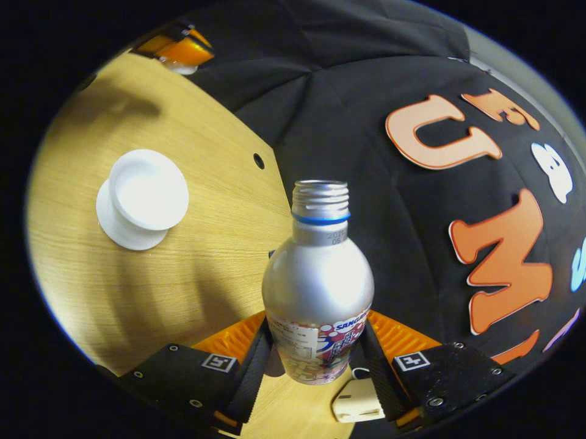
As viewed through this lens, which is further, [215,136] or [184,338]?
[215,136]

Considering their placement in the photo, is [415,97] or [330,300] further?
[415,97]

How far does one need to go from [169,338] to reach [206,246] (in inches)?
5.88

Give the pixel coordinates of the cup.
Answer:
[148,190]

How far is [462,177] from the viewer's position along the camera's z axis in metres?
0.304

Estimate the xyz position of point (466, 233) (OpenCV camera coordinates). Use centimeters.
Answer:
(36.0, 3.2, 28.8)

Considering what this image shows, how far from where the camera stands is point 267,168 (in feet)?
1.782

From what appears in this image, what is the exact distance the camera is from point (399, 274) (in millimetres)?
370

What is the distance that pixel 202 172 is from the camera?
0.303 m

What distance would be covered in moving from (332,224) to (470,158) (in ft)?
1.556

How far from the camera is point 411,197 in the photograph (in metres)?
0.373

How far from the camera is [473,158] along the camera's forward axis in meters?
0.288

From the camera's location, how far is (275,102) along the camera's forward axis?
55.3 cm

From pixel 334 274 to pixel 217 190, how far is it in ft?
0.965

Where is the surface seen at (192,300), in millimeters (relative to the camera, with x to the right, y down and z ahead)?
(-116, 102, 182)

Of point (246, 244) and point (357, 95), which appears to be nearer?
point (246, 244)

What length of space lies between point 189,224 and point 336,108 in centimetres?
52.0

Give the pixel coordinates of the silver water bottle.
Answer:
(318,286)

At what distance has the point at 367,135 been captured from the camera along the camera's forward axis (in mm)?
440
